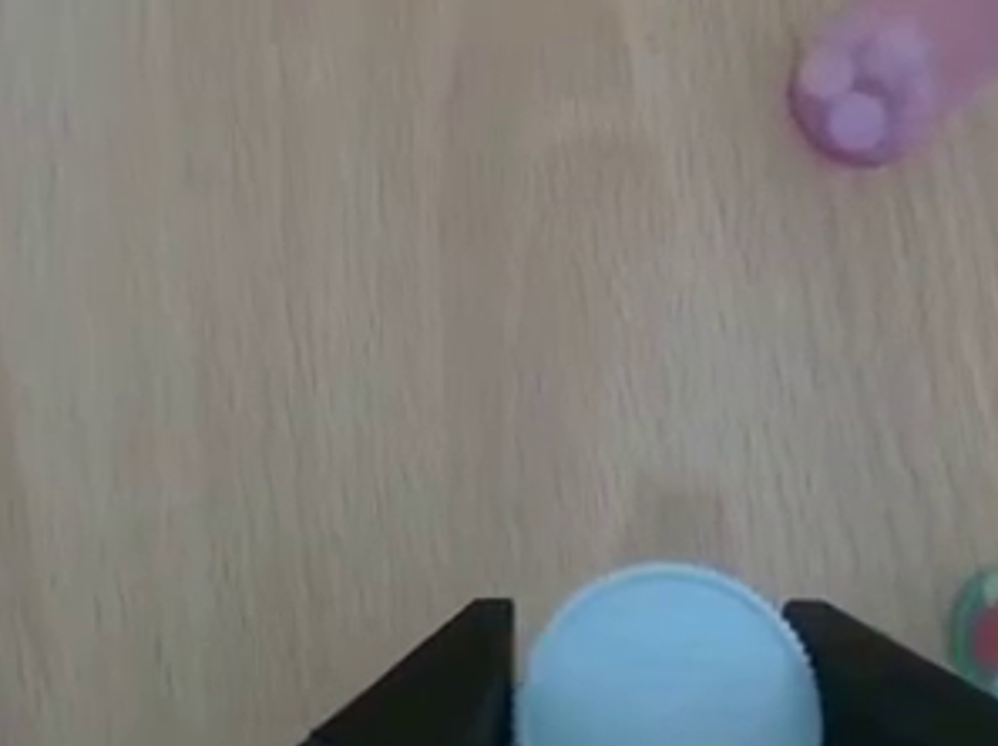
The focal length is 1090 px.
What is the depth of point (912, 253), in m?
0.169
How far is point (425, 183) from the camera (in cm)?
15.6
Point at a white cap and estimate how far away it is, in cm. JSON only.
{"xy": [667, 707], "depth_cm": 8.7}
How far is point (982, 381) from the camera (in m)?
0.168
